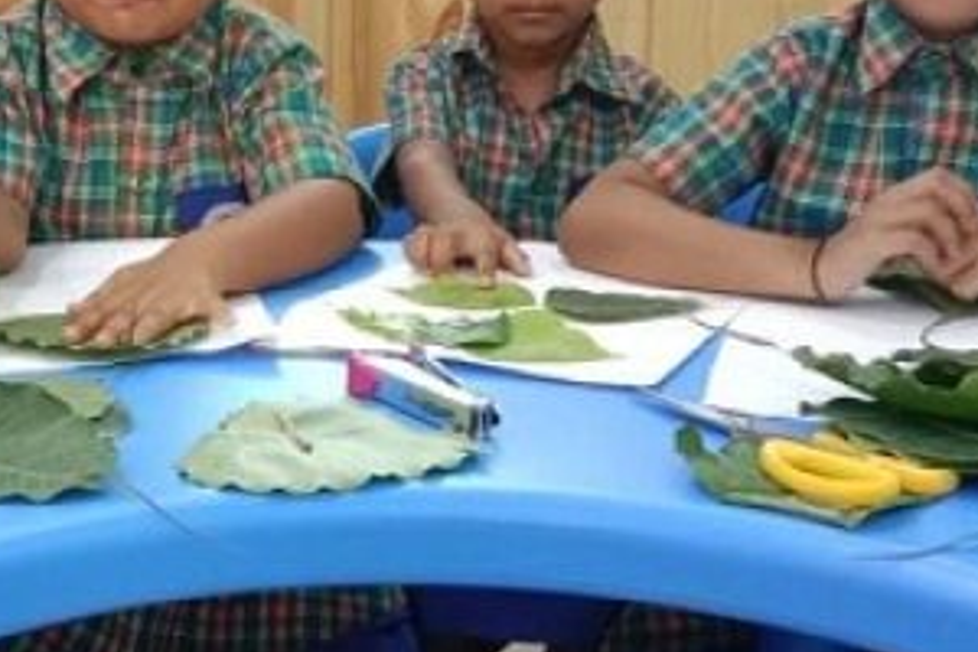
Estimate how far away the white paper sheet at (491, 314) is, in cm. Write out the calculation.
Edge pixels: (287, 305), (701, 349)
Real size ~ 24.7 cm
Size in the image = sqrt((701 - 287)**2 + (349 - 305)**2) = 416 px
Focal length ~ 1830 px
Depth = focal length * real size / size in the image = 1830 * 24.7 / 416 = 108.7 cm
